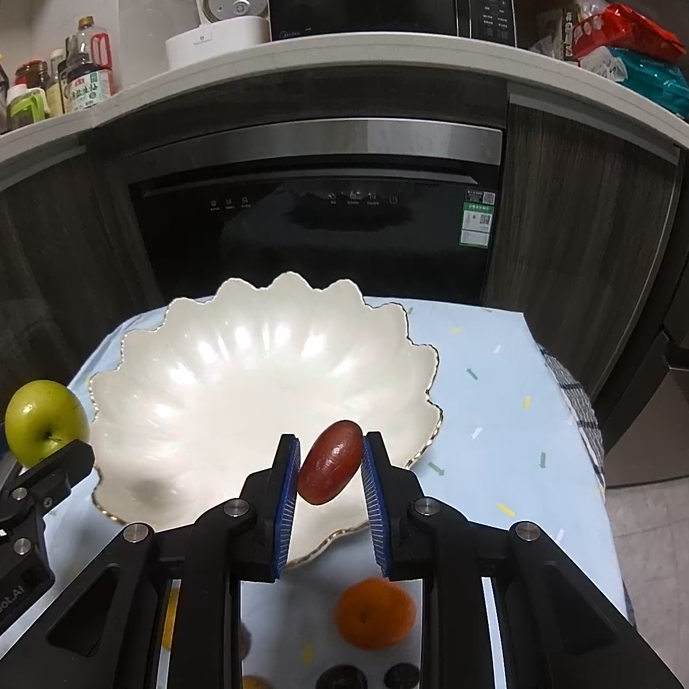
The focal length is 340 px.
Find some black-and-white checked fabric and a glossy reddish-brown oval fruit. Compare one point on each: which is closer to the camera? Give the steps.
Black-and-white checked fabric: at (577, 410), depth: about 26.6 cm
Glossy reddish-brown oval fruit: at (329, 462), depth: about 10.9 cm
Compare the depths: 10.9 < 26.6
Answer: glossy reddish-brown oval fruit
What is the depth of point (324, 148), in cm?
38.1
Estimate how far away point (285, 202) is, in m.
0.45
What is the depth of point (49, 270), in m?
0.37
